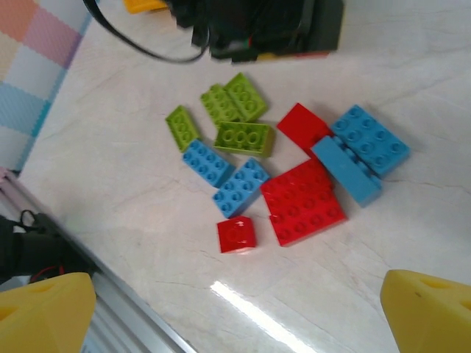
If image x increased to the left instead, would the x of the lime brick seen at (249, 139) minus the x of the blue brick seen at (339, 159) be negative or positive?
Positive.
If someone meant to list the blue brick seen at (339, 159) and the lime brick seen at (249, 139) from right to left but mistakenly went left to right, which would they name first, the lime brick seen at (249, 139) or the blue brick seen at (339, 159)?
The lime brick.
